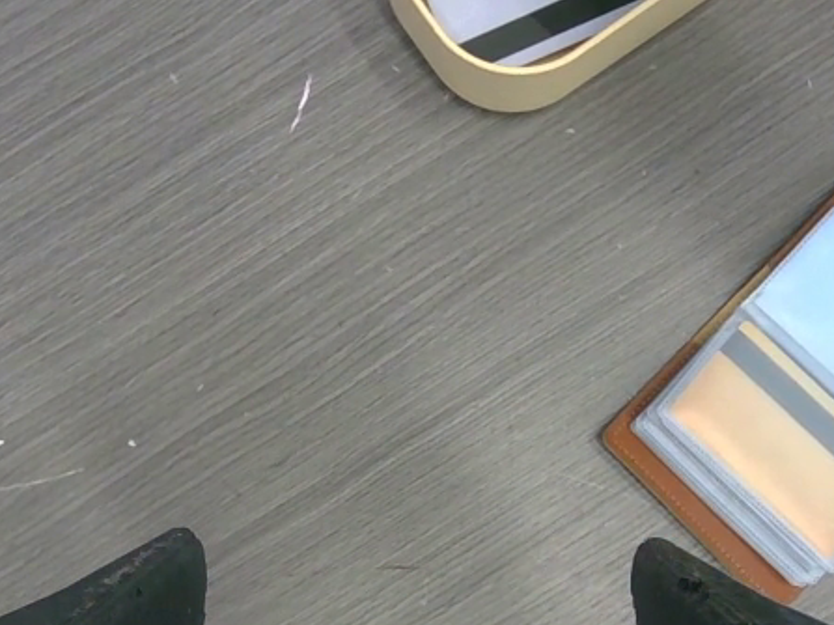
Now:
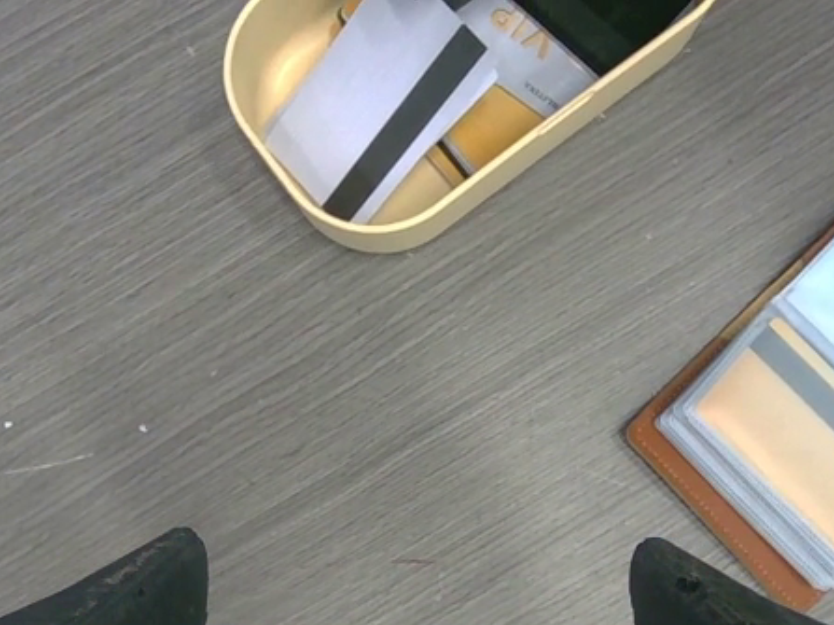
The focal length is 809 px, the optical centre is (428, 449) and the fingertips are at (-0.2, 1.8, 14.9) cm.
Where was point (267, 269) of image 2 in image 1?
[251, 286]
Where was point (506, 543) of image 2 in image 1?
[489, 548]
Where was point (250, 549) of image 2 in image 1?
[238, 559]
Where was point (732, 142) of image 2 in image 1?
[698, 154]
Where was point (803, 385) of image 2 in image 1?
[773, 386]
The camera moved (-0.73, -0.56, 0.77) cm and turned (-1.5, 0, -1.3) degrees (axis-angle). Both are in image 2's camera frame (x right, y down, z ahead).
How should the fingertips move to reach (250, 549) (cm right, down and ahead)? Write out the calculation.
In image 1: (238, 559)
Lens distortion: small
With the camera's turn undone = (238, 559) rotated by (1.5, 0, 1.3) degrees = (236, 533)
Shift in y = 533 - 549 = -16 px
Pixels from centre = 533 - 449 = 84 px
Depth = (focal length * move down - pixels from centre * move ahead) / shift = (809 * (-0.56) - 84 * 0.77) / (-16) = (-453.04 - 64.68) / (-16) = -517.72 / (-16) = 32.4 cm
Right of the camera = (x - centre x) * depth / focal length = (250 - 428) * 32.4 / 809 = -7.1 cm
Down from the camera = (y - centre y) * depth / focal length = (549 - 449) * 32.4 / 809 = 4.0 cm
Offset = (right, down, depth) - fingertips = (-7.1, 4.0, 32.4) - (-0.2, 1.8, 14.9) = (-6.9, 2.2, 17.5) cm
Would closing now pinch that exact spot? no
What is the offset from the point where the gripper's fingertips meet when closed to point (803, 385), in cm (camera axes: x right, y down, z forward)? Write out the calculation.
In image 1: (773, 386)
Lens distortion: small
With the camera's turn undone = (773, 386) rotated by (1.5, 0, 1.3) degrees = (775, 373)
Shift in x = 775 - 803 = -28 px
Pixels from centre = 775 - 428 = 347 px
Depth = (focal length * move right - pixels from centre * move ahead) / shift = (809 * (-0.73) - 347 * 0.77) / (-28) = (-590.57 - 267.19) / (-28) = -857.76 / (-28) = 30.6 cm
Right of the camera = (x - centre x) * depth / focal length = (803 - 428) * 30.6 / 809 = 14.2 cm
Down from the camera = (y - centre y) * depth / focal length = (385 - 449) * 30.6 / 809 = -2.4 cm
Offset = (right, down, depth) - fingertips = (14.2, -2.4, 30.6) - (-0.2, 1.8, 14.9) = (14.4, -4.2, 15.7) cm
Would closing now pinch that exact spot? no
